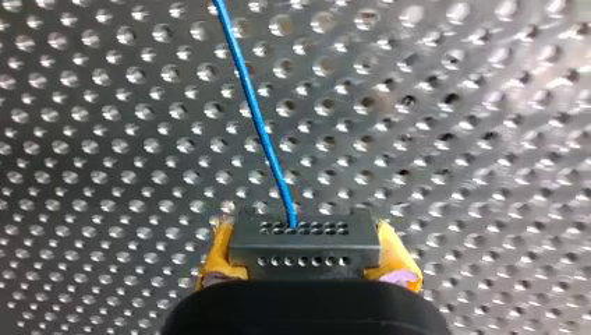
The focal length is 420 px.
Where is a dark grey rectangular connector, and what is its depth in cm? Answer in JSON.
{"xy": [322, 250], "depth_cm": 11.2}
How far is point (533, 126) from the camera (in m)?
0.20
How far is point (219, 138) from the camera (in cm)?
23.4
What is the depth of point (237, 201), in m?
0.25
